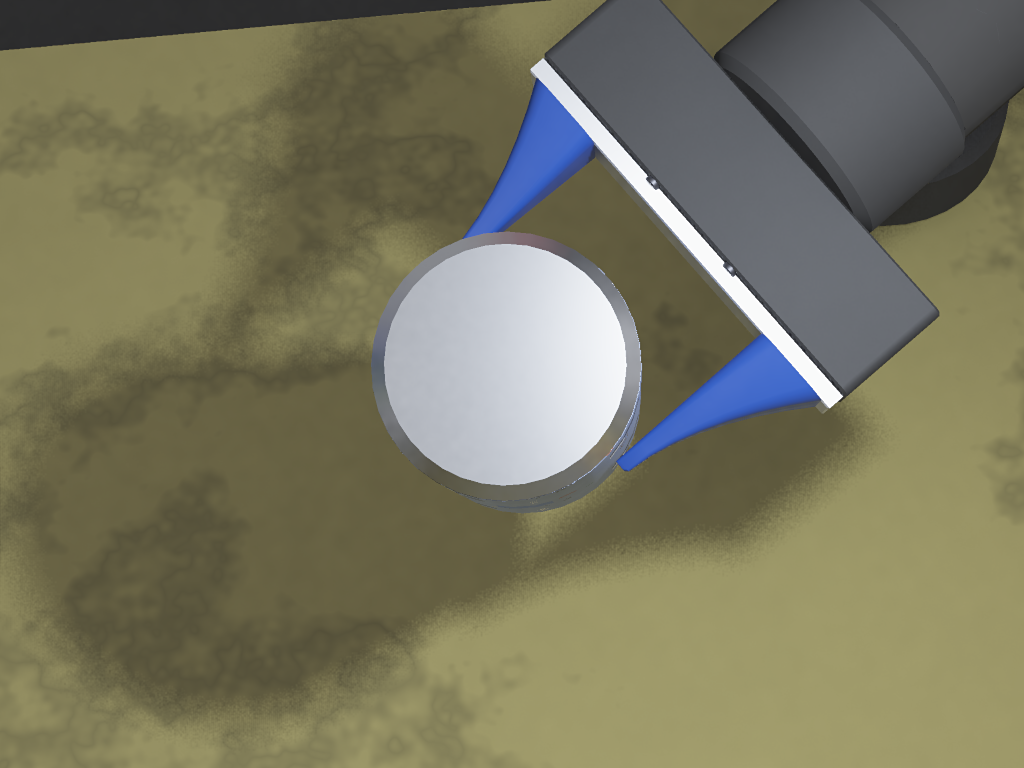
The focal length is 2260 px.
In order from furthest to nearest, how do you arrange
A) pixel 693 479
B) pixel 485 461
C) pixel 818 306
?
pixel 693 479
pixel 818 306
pixel 485 461

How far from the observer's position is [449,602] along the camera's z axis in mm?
880

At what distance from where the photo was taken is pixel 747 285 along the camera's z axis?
656mm

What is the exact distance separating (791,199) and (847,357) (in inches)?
1.92

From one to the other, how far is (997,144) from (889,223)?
5.9cm

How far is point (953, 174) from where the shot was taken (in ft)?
3.108

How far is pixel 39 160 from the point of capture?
993 millimetres

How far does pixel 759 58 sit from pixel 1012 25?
0.073m

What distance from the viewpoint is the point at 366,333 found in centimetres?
94.5

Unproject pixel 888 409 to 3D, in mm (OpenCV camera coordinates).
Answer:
(154, 10, 924)

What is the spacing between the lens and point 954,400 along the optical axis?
926mm

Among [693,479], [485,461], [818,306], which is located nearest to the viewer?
[485,461]

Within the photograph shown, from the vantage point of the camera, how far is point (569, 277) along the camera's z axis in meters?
0.616

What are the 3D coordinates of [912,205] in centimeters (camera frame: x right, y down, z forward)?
(16.9, -7.5, 95.6)

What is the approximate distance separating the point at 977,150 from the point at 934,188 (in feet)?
0.080

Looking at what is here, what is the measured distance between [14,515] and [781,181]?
15.19 inches

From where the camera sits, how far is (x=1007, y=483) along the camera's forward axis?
905mm

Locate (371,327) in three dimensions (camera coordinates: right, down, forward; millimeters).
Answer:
(-59, -24, 946)

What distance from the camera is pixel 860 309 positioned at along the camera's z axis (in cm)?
65.1

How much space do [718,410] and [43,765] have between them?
1.085 ft

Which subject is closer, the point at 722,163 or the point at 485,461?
the point at 485,461
